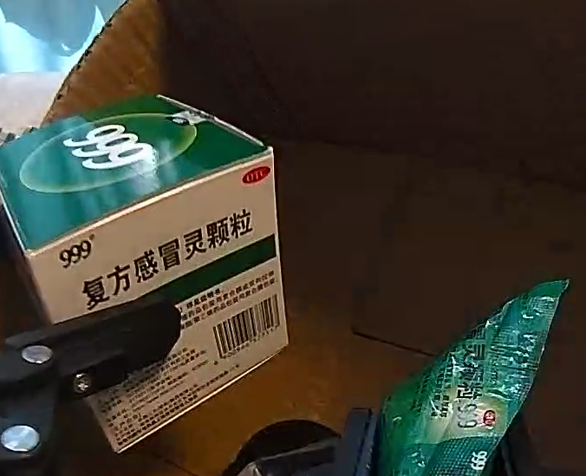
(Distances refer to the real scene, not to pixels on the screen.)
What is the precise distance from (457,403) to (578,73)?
0.140m

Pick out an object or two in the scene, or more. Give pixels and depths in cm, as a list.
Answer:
- crinkled green foil sachet (472,401): 9.8 cm

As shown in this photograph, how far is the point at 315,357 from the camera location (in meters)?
0.268

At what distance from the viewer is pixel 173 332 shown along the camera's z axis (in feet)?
0.483

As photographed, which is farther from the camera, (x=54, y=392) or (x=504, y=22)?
(x=504, y=22)

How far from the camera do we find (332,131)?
0.300 m

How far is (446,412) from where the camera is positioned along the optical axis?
0.323ft

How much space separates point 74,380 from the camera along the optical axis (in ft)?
0.384

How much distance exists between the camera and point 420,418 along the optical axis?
0.327 feet

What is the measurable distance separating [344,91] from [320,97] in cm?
1.8

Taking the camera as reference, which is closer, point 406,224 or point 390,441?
point 390,441

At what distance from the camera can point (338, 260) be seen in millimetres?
286

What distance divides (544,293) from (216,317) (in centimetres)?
9.8

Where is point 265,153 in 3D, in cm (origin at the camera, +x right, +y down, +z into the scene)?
(-0.8, -2.4, 15.2)

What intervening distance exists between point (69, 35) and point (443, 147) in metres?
1.098

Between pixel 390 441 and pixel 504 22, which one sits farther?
pixel 504 22

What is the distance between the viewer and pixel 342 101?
268 millimetres

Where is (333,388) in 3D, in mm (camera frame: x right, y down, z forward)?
(18, 74, 257)
